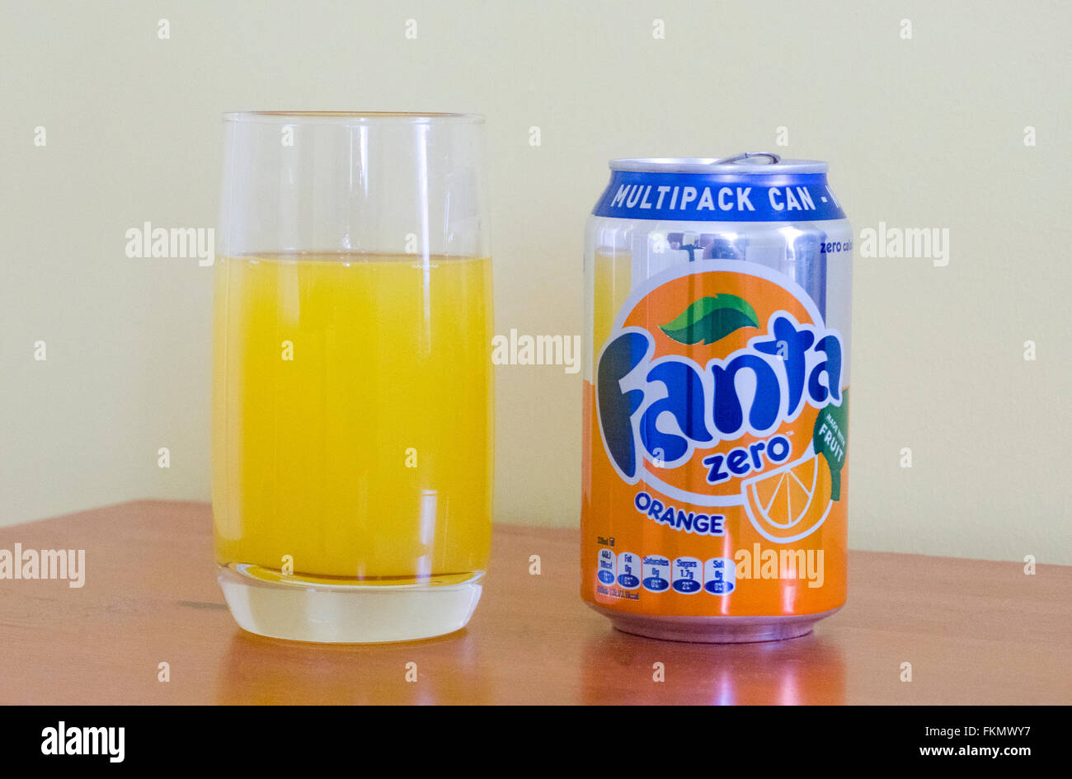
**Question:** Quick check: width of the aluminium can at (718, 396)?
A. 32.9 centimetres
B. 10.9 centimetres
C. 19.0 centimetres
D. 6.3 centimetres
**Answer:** D

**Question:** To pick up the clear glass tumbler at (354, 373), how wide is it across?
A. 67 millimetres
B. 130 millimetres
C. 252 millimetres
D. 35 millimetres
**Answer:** A

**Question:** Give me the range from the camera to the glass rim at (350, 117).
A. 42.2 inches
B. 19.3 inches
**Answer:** B

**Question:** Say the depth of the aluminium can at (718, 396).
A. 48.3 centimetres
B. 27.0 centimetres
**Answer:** A

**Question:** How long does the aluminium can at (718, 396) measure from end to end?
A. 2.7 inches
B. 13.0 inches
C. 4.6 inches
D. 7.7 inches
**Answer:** C

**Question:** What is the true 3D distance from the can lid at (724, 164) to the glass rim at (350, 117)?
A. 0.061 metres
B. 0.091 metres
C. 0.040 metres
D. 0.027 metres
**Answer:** B

